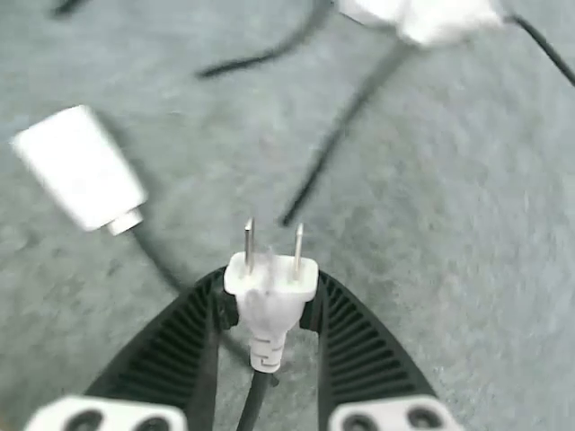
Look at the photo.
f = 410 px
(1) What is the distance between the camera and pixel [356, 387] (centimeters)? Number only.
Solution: 8.5
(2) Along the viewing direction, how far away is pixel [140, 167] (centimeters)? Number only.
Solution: 20.6
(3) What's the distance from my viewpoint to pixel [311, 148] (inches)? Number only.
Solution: 9.3
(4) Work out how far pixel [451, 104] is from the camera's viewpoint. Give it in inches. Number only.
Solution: 10.6
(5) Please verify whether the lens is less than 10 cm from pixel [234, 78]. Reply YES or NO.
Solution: NO
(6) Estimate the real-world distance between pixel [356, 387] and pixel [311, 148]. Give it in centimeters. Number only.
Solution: 16.8
